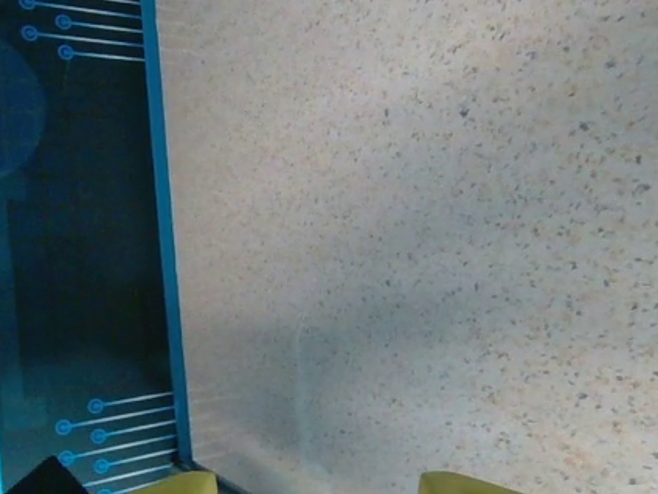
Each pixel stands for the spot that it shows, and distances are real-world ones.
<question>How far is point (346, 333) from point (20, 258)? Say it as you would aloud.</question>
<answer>Forty-six centimetres</answer>
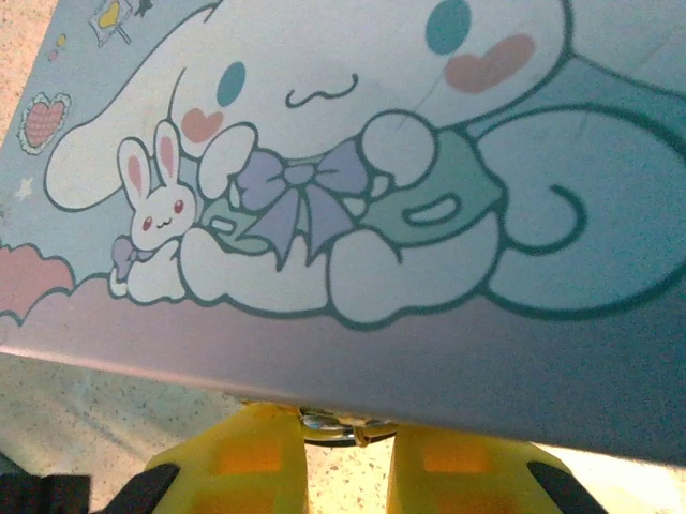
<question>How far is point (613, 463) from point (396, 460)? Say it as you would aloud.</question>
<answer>Twelve centimetres</answer>
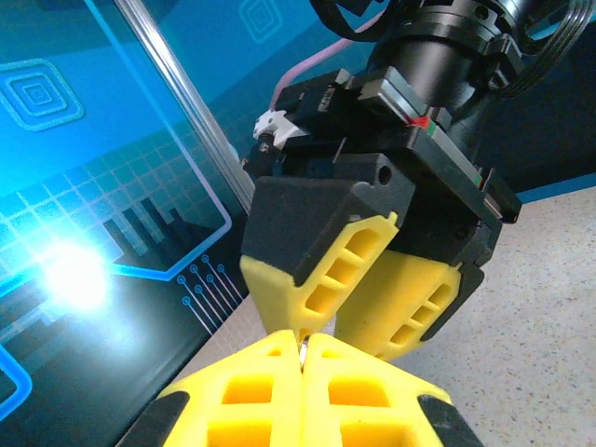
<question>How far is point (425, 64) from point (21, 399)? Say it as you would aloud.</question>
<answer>Sixty-five centimetres</answer>
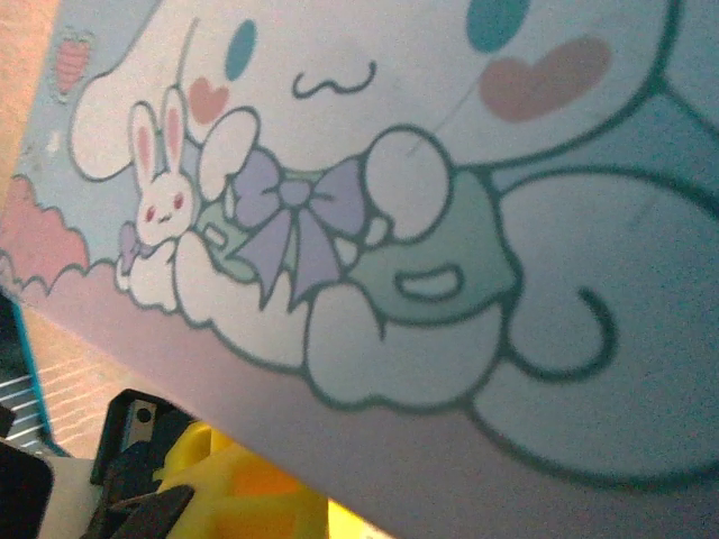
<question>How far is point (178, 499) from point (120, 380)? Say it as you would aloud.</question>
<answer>Thirty-six centimetres</answer>
